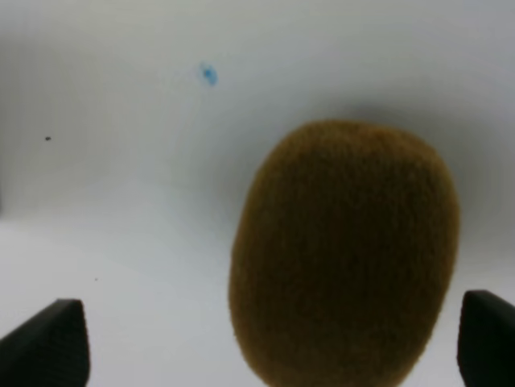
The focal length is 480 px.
The range from the camera to the fuzzy brown kiwi at 346,246 is 0.11 metres.
In the wrist camera frame, the gripper points at the fuzzy brown kiwi at 346,246 by going up.
